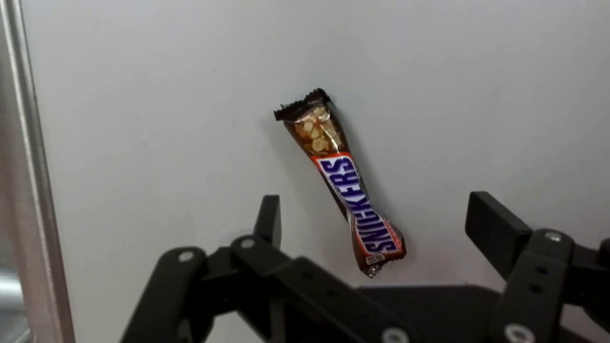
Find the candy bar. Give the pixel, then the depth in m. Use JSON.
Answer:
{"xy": [346, 185], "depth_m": 0.210}

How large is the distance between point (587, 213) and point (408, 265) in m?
0.130

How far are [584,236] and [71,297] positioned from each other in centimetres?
39.6

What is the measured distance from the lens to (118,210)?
0.836ft

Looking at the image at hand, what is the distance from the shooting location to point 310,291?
0.086m

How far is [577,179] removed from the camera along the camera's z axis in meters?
0.241

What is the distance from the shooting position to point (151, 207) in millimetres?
254

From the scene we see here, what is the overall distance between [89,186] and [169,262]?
0.184 metres

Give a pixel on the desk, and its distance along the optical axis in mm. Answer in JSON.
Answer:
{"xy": [161, 143], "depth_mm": 237}

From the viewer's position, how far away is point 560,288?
8.6cm

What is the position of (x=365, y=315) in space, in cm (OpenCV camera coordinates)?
(1.2, 3.1, 7.5)

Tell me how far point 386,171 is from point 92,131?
20.1cm

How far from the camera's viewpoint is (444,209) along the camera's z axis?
24.9cm

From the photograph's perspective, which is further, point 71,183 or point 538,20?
point 71,183

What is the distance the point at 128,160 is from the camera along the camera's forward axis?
242 millimetres

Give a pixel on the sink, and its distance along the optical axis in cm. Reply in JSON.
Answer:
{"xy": [33, 214], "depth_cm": 25.7}

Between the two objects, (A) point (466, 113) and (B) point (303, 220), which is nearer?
(A) point (466, 113)

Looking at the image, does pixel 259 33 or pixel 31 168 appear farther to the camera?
pixel 31 168

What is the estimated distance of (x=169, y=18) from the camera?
0.694 feet

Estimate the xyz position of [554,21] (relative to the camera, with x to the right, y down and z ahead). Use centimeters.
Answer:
(14.7, -9.0, 20.8)
